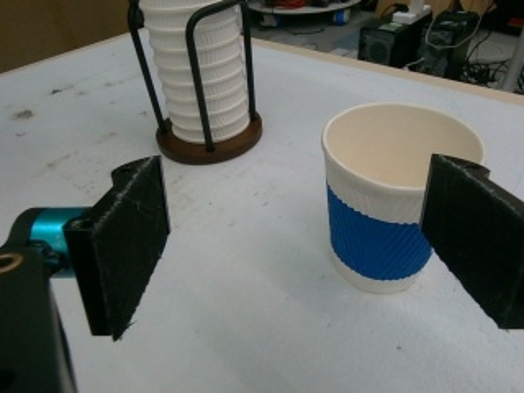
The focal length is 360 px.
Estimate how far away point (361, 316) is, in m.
0.203
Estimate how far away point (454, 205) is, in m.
0.094
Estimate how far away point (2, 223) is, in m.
0.285
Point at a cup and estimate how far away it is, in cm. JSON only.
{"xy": [383, 138], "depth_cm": 21.3}
